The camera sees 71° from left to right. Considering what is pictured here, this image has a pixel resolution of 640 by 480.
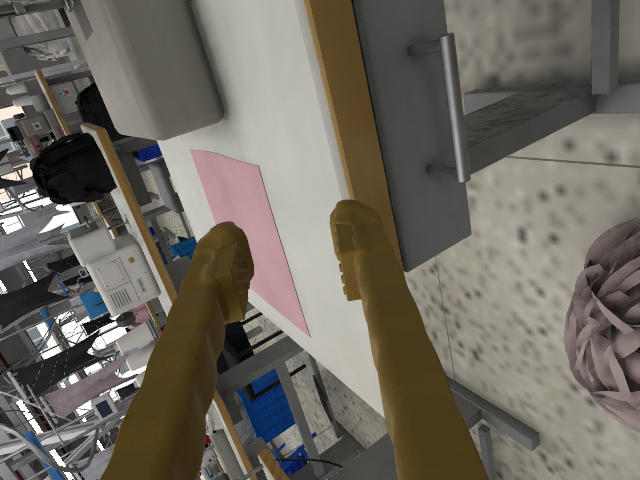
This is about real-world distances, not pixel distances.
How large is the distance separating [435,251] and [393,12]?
0.185m

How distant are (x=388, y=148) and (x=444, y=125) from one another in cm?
5.8

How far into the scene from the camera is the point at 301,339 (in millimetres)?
524

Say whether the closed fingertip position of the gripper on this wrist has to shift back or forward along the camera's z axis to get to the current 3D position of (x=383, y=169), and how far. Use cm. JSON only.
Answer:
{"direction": "forward", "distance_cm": 14.0}

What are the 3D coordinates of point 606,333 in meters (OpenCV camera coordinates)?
(0.498, 0.163, 0.773)

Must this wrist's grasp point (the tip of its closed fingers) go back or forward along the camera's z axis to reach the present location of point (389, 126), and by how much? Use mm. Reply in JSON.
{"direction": "forward", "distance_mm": 146}

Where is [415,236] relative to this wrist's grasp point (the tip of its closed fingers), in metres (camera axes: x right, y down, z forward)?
(0.088, -0.004, 0.184)

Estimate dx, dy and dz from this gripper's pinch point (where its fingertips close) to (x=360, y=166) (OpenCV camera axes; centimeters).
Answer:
(3.9, -5.1, 12.9)

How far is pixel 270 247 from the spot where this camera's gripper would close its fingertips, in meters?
0.307

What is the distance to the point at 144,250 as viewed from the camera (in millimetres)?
1891

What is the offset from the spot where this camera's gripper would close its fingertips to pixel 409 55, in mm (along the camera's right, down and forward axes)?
(74, -131, 140)

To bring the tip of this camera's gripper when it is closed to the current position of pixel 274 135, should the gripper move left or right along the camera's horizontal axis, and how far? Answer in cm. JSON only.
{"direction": "left", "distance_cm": 2.5}

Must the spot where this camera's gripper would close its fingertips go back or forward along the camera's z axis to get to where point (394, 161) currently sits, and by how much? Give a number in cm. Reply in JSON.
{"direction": "forward", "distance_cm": 15.6}

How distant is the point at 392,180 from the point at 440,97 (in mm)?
75

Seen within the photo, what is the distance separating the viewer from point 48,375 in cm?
302.2

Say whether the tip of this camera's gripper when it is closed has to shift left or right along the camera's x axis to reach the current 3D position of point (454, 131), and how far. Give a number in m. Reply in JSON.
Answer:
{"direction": "right", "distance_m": 0.103}

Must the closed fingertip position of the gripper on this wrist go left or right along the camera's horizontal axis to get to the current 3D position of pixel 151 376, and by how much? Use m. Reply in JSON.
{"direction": "left", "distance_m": 0.026}

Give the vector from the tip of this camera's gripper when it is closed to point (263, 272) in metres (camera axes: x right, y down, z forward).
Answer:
(-0.057, 0.038, 0.366)

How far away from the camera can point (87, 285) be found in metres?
9.638

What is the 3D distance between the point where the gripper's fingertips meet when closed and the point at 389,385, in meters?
0.097
